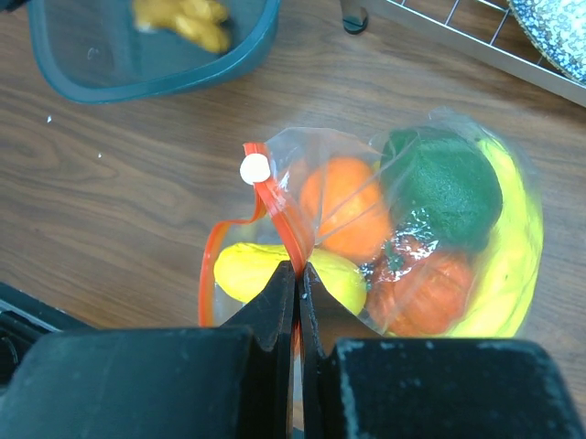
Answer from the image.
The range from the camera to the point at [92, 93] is 0.32 m.
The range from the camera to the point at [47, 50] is 0.33 m.
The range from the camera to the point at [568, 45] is 0.25 m.
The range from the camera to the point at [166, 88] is 0.30 m.
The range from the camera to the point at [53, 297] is 0.43 m.
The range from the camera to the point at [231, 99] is 0.37 m.
